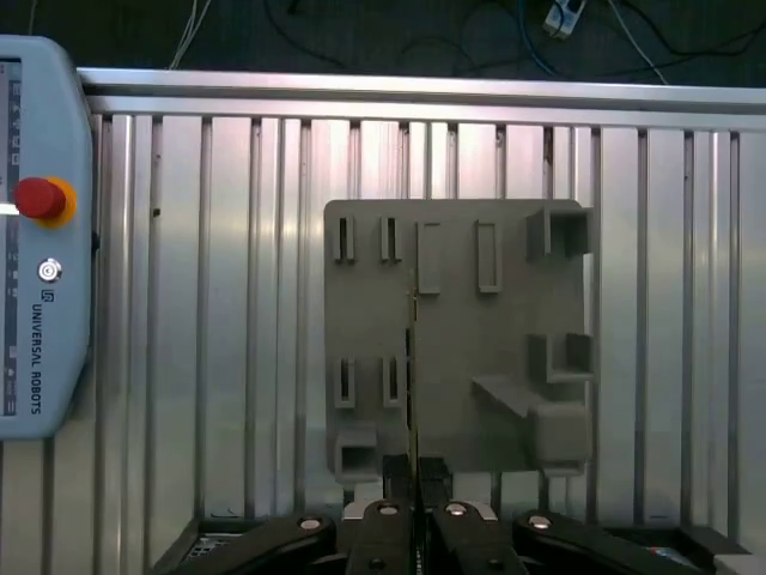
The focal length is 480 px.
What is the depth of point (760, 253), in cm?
39.0
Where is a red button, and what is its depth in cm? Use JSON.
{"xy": [36, 198], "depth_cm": 32.1}
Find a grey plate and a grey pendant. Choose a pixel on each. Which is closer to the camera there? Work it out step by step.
Grey plate: at (504, 324), depth ≈ 37.6 cm
Grey pendant: at (41, 238), depth ≈ 34.0 cm
Compare the depths: 34.0 < 37.6
Closer to the camera: grey pendant
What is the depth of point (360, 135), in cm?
38.5
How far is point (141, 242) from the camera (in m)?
0.375
